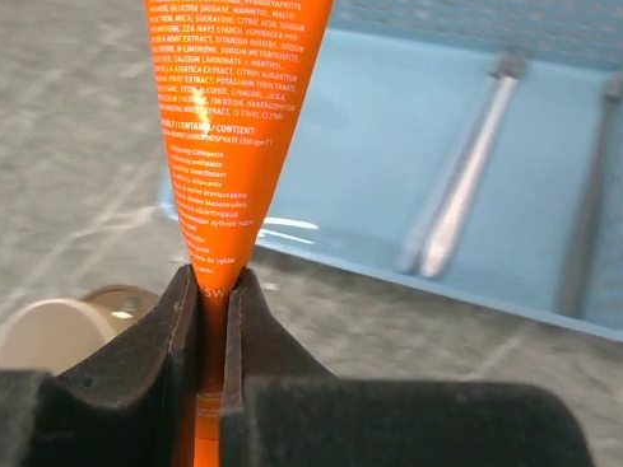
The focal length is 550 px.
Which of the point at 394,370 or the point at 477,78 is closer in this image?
the point at 394,370

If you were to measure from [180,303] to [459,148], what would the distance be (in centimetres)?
35.3

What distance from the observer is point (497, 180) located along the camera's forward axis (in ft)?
1.39

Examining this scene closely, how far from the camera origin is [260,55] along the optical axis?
0.12 metres

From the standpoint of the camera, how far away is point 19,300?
43.9cm

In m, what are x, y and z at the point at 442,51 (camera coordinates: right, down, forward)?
(0.102, -0.144, 0.446)

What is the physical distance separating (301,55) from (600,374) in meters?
0.36

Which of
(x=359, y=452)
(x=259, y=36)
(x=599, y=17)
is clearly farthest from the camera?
(x=599, y=17)

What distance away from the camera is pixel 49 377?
0.03m

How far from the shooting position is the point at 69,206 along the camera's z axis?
0.45 metres

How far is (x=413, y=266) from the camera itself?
409 millimetres

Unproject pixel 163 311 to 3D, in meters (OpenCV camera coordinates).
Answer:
(-0.029, 0.015, 0.106)

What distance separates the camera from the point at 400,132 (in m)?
0.44

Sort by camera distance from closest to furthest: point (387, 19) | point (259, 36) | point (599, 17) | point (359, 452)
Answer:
point (359, 452) < point (259, 36) < point (599, 17) < point (387, 19)

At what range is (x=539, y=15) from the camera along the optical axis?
39.1cm

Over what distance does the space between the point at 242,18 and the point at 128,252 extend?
35.8 cm

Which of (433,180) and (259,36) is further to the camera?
(433,180)

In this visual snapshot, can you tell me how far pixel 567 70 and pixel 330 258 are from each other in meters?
0.24

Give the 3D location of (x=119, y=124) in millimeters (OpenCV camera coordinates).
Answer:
(-169, -96, 463)

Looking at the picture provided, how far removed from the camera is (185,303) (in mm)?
111

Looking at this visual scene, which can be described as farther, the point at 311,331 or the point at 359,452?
the point at 311,331

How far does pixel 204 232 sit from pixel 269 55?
1.61 inches

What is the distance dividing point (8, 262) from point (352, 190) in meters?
0.30
